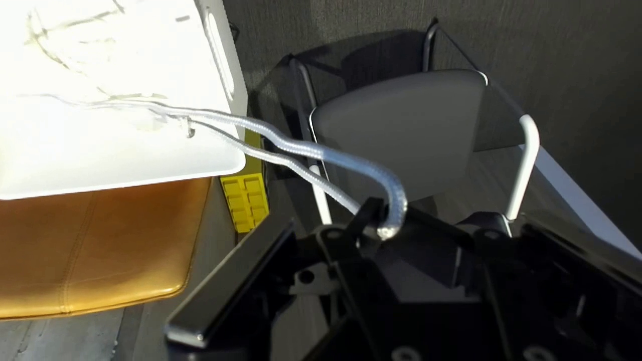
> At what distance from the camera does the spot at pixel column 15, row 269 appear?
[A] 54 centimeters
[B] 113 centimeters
[A] 54 centimeters
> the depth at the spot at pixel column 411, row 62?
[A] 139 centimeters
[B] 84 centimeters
[A] 139 centimeters
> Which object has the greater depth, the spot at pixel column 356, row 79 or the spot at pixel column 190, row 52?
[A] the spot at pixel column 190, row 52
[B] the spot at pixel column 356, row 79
[B] the spot at pixel column 356, row 79
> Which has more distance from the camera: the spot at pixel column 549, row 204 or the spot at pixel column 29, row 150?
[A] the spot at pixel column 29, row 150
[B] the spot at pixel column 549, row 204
[B] the spot at pixel column 549, row 204
